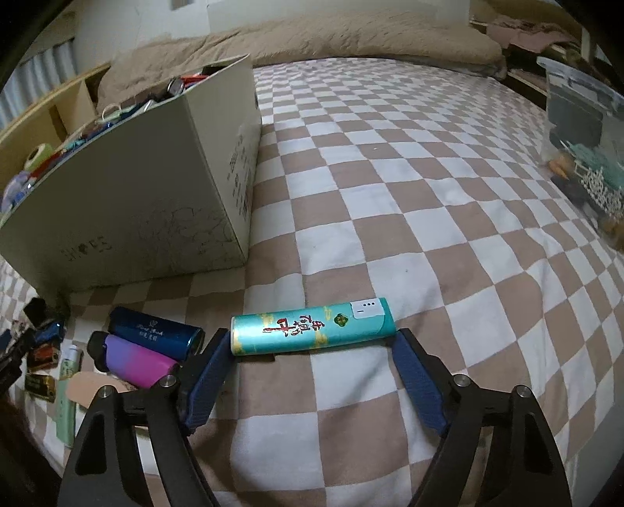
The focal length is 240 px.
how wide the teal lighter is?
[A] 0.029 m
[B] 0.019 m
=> B
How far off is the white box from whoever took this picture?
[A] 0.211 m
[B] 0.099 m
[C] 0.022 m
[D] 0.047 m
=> B
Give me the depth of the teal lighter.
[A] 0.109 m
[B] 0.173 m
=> A
